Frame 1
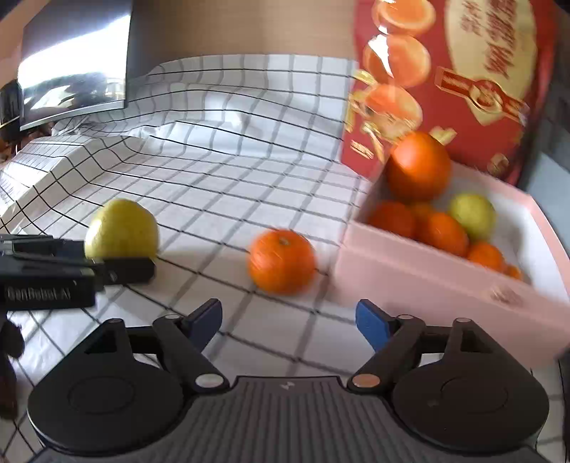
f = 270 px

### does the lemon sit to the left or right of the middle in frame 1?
left

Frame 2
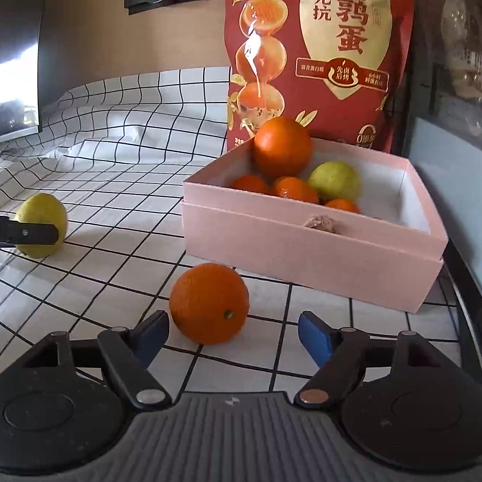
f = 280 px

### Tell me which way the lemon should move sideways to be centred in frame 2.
left

